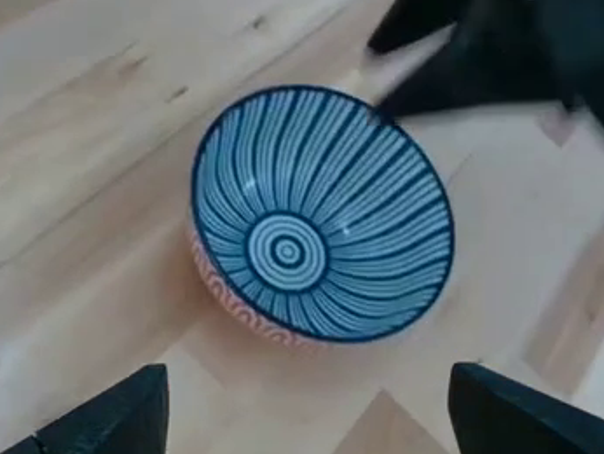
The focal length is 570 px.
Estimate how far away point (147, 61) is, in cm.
30.8
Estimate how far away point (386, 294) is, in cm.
26.7
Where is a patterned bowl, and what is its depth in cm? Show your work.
Position in the image: (322, 217)
Edges: (322, 88), (322, 339)
Apparent size = 339 − 88 = 251 px
Real size ≈ 11.7 cm
Depth = focal length × real size / apparent size = 570 × 11.7 / 251 = 26.6 cm
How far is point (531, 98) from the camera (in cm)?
22.6
